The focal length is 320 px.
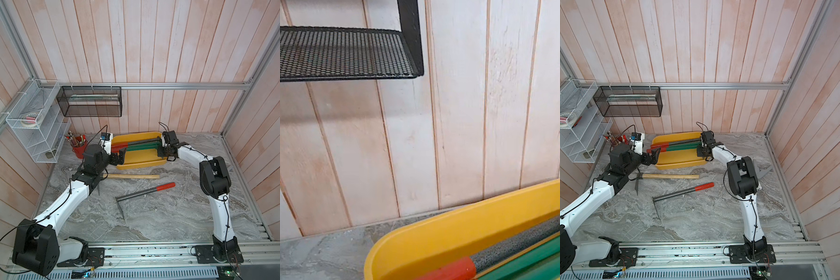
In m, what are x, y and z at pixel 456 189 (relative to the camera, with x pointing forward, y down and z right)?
(0.527, 0.075, 0.059)

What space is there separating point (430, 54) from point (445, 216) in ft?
0.612

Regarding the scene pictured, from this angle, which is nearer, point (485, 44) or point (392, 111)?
point (485, 44)

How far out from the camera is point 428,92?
0.453 m

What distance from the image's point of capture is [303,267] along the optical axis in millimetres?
452

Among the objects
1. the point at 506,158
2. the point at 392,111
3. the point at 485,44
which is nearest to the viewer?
the point at 485,44

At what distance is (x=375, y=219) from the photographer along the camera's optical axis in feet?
1.742

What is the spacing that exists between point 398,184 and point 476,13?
0.247 m

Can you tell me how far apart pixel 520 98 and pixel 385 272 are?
0.288 m

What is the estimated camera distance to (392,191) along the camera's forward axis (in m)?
0.512

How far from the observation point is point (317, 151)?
1.546ft

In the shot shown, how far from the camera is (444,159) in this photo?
50.0 centimetres

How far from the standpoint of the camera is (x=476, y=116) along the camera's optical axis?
47.6cm

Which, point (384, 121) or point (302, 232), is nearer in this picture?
point (384, 121)

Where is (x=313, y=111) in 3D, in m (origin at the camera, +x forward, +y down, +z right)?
(0.448, -0.026, -0.116)

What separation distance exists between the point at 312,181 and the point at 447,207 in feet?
0.633

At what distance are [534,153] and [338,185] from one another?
11.77 inches

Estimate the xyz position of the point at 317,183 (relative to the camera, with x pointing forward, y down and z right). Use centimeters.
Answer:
(49.1, 6.0, -13.0)

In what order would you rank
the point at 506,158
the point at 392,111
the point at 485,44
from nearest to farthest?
the point at 485,44
the point at 392,111
the point at 506,158

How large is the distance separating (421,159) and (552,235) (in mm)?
216

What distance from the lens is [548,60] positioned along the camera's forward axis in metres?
0.449

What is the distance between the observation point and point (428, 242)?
1.284 ft

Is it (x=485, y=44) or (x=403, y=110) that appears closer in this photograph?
(x=485, y=44)
